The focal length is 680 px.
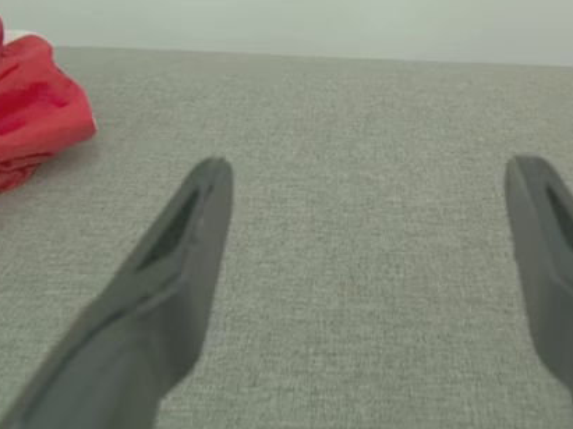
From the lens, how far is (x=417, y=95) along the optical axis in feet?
1.336

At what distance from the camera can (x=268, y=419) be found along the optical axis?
0.229m

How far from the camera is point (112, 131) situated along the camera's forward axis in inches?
14.99

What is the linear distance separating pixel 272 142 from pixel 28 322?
0.149 meters

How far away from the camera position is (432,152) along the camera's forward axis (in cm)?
34.6

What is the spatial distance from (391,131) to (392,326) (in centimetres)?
14.2

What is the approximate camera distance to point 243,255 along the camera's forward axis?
0.288 m

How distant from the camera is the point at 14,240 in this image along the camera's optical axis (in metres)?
0.307

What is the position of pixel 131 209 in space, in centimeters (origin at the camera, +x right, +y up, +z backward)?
(-6.9, 0.2, -31.8)

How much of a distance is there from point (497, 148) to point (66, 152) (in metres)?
0.225

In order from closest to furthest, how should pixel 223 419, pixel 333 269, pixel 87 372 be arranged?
pixel 87 372
pixel 223 419
pixel 333 269

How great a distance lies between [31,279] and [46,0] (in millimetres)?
468

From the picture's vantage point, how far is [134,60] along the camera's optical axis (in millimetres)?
473

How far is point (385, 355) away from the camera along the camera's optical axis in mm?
244

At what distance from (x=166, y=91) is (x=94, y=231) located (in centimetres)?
14.2

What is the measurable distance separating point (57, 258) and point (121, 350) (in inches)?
9.08

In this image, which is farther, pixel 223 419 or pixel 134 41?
pixel 134 41

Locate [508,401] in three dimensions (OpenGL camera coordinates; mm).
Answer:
(75, -63, -226)

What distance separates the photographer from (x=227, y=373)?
0.243m

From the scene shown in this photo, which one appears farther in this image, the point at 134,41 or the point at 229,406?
the point at 134,41

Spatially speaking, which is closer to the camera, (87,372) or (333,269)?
(87,372)

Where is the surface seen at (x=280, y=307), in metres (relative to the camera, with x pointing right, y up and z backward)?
(-0.001, -0.035, -0.265)

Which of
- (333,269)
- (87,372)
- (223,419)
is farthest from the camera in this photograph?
(333,269)
